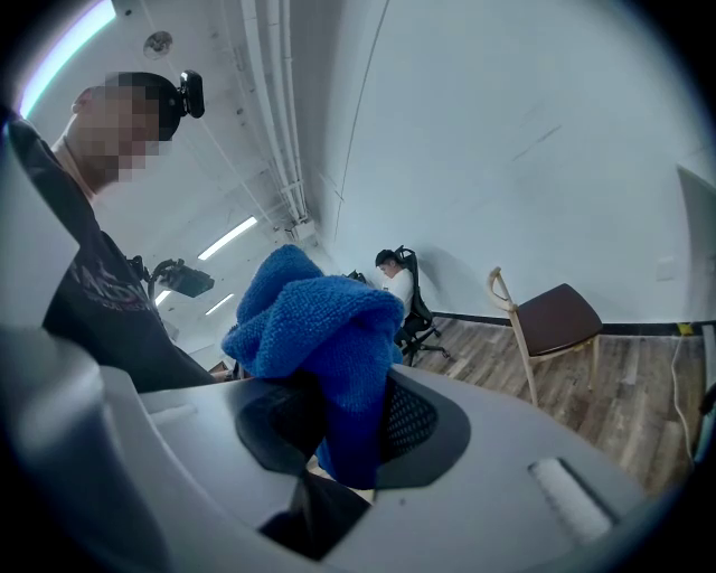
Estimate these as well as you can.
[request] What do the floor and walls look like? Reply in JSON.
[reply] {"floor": "wood-look planks", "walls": "plain white"}
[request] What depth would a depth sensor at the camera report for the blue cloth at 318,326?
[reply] approximately 6.7 cm
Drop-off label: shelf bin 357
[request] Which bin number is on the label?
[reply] Bin 357
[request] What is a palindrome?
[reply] A palindrome is a word or phrase that reads the same forwards and backwards, such as "level".
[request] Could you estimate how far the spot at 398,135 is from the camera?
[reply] approximately 101.8 cm
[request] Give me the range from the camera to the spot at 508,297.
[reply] approximately 72.9 cm
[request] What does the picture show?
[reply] A fisheye view from a gripper holding a fluffy blue cloth in a white-walled room, with a person in a dark top close by, another seated further back, and an empty chair.
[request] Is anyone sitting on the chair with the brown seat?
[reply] No, that chair is empty.
